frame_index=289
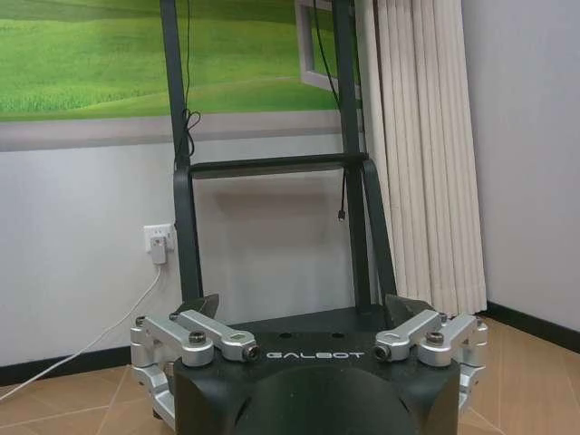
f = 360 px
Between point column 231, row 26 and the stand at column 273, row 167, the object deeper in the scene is point column 231, row 26.
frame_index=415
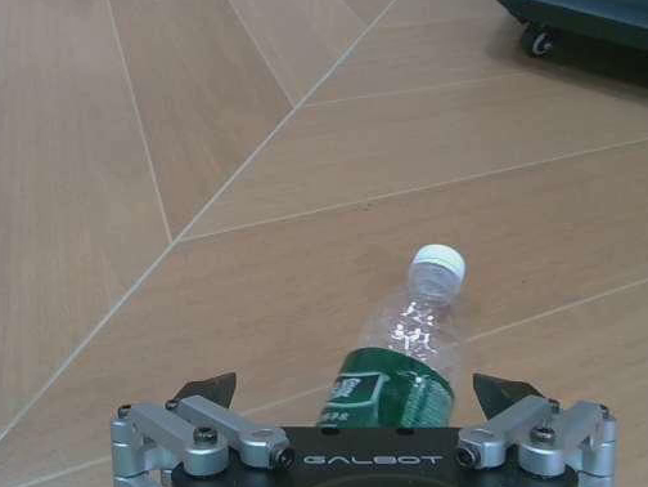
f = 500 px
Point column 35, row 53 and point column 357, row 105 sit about 33 centimetres from each other.
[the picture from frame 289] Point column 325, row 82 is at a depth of 123 centimetres.
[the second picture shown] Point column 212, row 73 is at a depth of 52 centimetres.
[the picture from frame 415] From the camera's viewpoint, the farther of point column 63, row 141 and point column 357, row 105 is point column 357, row 105.
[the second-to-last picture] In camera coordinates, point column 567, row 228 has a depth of 96 centimetres.
